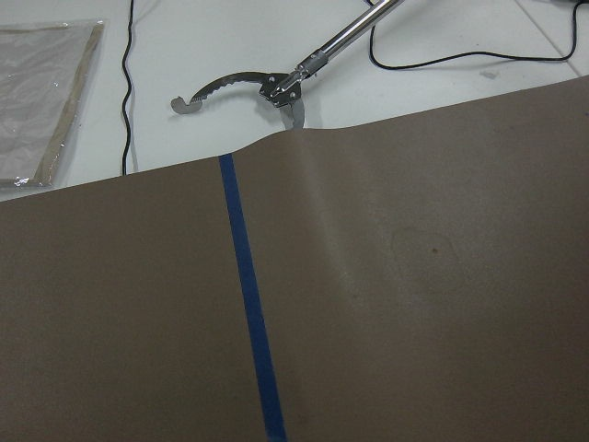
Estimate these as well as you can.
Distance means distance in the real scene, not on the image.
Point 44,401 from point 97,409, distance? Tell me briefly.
Straight line: 3.3 cm.
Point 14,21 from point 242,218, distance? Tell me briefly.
Straight line: 56.1 cm.
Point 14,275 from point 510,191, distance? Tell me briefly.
Straight line: 34.1 cm.
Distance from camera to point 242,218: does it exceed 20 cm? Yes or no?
yes
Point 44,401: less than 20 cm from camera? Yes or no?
no
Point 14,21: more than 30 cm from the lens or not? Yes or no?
yes
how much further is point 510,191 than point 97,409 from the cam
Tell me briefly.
Just about 5.5 cm.
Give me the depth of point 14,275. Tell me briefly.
About 28.6 cm.
